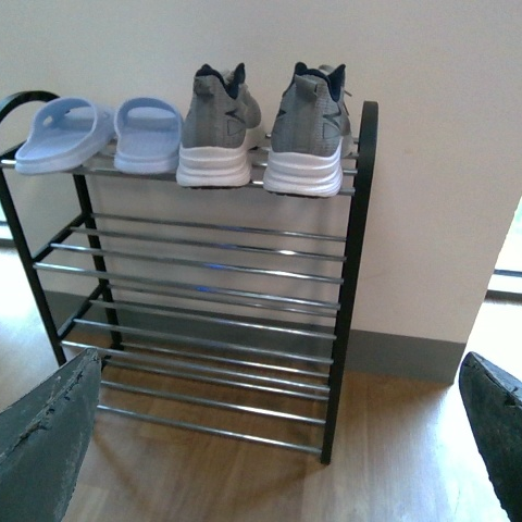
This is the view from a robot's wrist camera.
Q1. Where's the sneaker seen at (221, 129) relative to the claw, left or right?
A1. Left, I think.

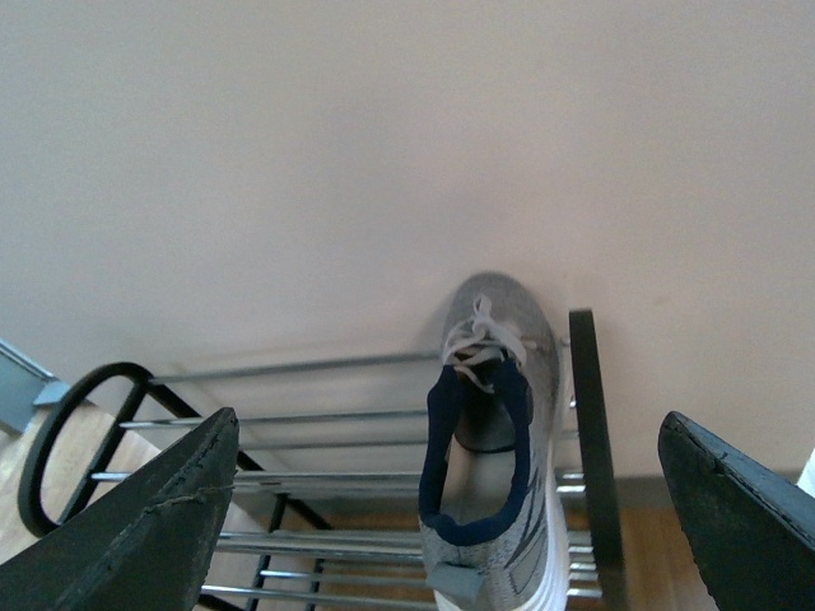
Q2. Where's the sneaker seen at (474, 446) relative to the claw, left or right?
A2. Right, I think.

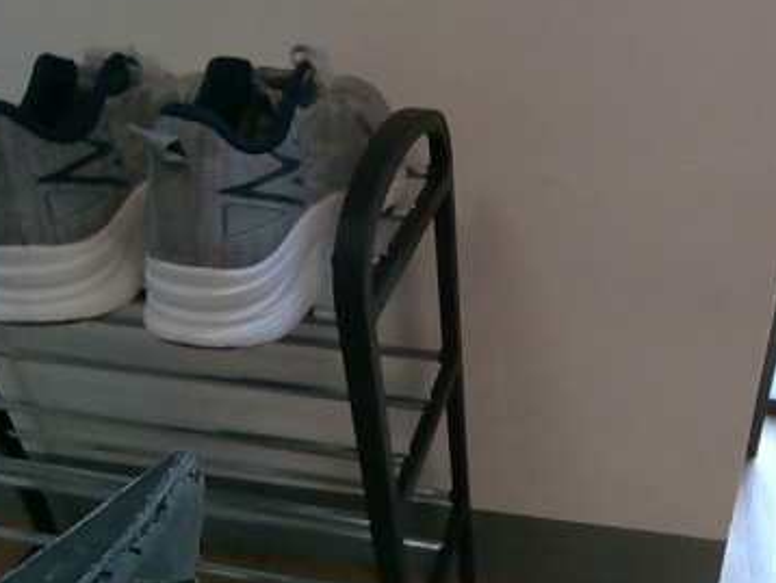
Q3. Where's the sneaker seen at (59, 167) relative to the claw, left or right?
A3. Left, I think.

